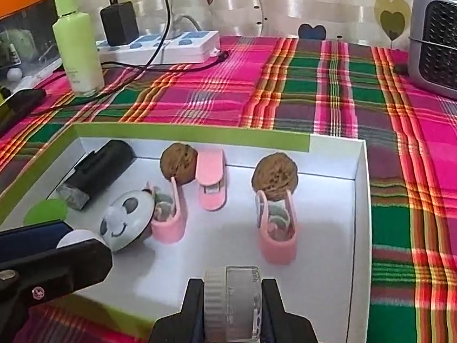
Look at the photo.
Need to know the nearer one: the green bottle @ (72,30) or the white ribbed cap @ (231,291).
The white ribbed cap.
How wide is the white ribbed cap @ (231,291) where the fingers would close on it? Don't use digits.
Two centimetres.
